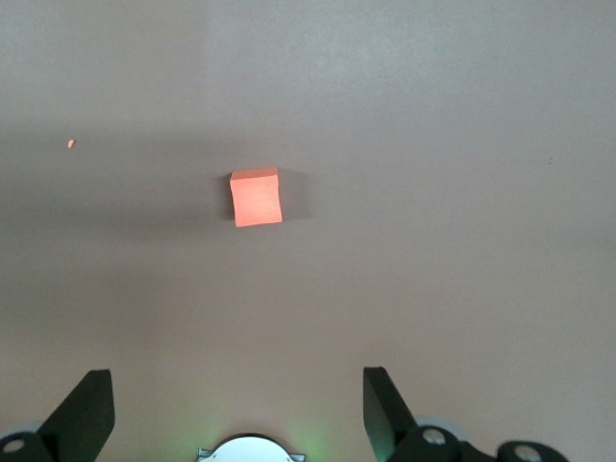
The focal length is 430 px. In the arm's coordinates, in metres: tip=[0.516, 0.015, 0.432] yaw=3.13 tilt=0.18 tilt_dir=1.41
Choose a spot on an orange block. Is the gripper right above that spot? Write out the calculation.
Orange block: pixel (255, 187)
Going straight down, the gripper lands at: (263, 176)
Error right in the picture ≈ -0.010 m
Error up in the picture ≈ -0.013 m
Picture right, in the arm's axes = (cos(yaw), sin(yaw)) = (cos(3.13), sin(3.13)) = (-1.000, 0.012)
Picture up, in the arm's axes = (-sin(yaw), cos(yaw)) = (-0.012, -1.000)
Move = error right × picture right + error up × picture up = -0.010 × (-1.000, 0.012) + (-0.013) × (-0.012, -1.000) = (0.010, 0.013) m
Goal = tip + move = (0.516, 0.015) + (0.010, 0.013) = (0.526, 0.028) m
Distance to move = √(0.010² + 0.013²) = 0.016 m
Lined up (within 0.02 m)? 0.016 < 0.02, so yes
